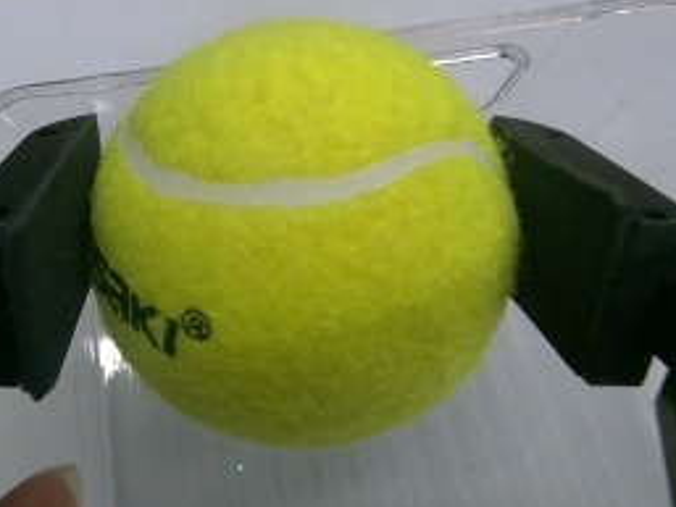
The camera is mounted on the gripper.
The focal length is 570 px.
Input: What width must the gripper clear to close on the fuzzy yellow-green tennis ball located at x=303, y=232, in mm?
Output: about 67 millimeters
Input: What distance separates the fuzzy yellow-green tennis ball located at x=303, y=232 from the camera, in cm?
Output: about 7.5 centimeters
